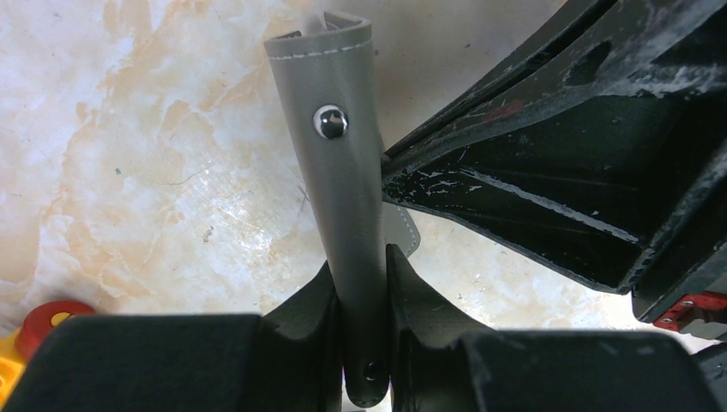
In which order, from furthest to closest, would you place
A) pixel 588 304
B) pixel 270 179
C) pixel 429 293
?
pixel 588 304 → pixel 270 179 → pixel 429 293

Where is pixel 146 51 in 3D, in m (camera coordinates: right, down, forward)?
(-0.085, -0.059, 0.139)

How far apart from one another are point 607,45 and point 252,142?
127 mm

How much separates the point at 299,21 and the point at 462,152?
0.084 meters

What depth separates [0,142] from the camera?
0.148 metres

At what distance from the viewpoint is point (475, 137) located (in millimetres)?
91

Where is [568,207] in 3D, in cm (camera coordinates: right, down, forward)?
(5.0, 0.0, 9.2)

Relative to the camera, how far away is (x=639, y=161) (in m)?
0.085

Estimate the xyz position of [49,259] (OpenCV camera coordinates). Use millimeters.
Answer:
(-145, 24, 166)

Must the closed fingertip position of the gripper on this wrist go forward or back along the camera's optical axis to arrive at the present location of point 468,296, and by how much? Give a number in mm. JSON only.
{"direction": "forward", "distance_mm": 36}

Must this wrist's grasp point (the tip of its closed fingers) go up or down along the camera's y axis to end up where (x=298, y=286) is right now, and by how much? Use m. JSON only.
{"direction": "down", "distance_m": 0.019}

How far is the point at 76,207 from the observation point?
15.8cm

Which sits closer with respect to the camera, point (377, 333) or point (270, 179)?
point (377, 333)

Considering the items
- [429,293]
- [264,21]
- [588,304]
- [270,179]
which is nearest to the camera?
[429,293]

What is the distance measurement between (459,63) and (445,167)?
60 mm

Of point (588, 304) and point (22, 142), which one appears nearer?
point (22, 142)

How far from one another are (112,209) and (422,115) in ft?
0.457

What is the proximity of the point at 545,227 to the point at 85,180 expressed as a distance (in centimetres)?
17.9

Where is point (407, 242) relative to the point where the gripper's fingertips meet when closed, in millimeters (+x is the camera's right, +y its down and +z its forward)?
(18, -2, 24)

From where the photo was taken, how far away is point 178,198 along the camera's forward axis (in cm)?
16.0

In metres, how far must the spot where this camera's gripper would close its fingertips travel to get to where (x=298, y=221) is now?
0.038

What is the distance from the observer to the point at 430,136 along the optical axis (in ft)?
0.357

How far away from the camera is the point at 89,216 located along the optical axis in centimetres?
16.0

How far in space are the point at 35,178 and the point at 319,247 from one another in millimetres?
122

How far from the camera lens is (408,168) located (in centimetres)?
11.4

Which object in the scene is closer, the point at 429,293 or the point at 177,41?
the point at 429,293

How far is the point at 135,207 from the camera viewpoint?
0.160 metres
